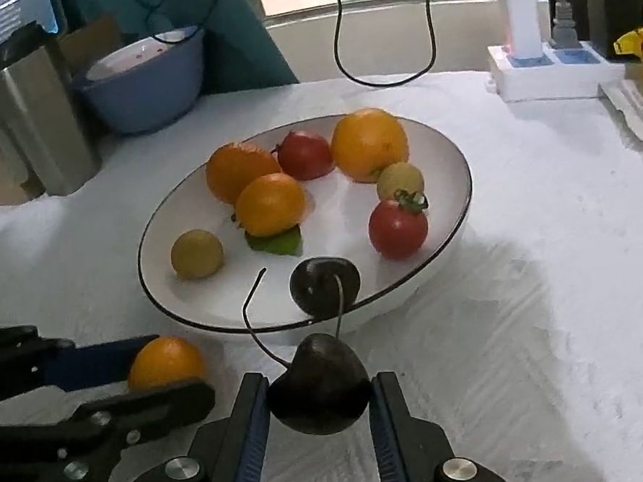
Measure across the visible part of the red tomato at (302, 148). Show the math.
Actual size ≈ 3.2 cm
Edge pixels: (298, 130), (309, 179)
Size in the image = √((309 − 298)² + (179 − 130)²) = 50 px
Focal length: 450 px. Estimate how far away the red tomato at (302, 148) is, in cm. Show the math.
Distance from the camera = focal length × actual size ÷ size in the image = 450 × 3.2 ÷ 50 = 28.8 cm
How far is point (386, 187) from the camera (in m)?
0.225
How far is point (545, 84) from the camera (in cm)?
28.6
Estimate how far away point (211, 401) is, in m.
0.163
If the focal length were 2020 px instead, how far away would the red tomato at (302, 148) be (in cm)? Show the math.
Distance from the camera = focal length × actual size ÷ size in the image = 2020 × 3.2 ÷ 50 = 129.3 cm
